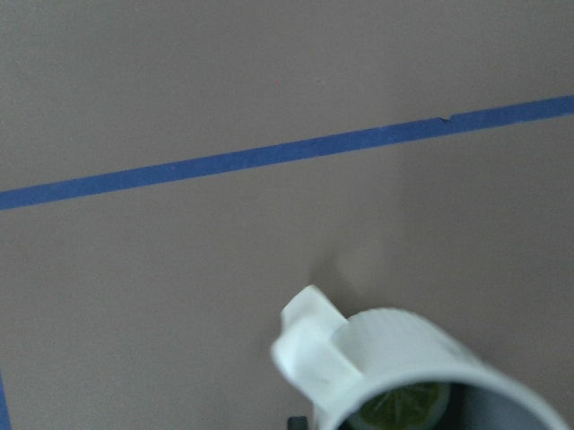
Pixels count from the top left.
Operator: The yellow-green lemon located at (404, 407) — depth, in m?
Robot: 0.212
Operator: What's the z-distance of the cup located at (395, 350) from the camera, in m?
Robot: 0.179
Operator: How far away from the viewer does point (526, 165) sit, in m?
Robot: 0.218
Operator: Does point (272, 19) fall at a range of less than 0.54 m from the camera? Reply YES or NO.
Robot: YES
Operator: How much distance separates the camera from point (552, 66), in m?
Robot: 0.215
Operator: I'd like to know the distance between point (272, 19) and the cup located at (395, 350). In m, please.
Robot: 0.175
